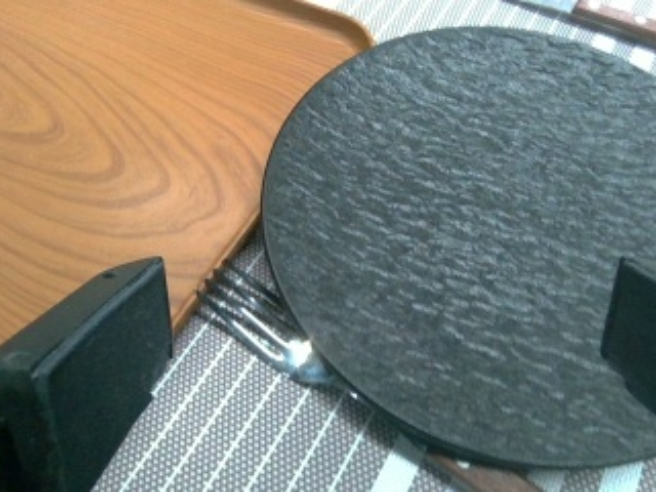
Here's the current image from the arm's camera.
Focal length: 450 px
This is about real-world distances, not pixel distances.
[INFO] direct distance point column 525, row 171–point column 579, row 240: 4 cm
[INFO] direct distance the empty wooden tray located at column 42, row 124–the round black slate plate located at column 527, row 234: 25 cm
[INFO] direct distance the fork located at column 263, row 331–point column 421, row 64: 15 cm
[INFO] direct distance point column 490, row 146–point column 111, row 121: 19 cm
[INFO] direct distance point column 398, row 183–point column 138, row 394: 14 cm
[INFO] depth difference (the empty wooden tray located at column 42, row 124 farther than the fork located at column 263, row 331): 6 cm
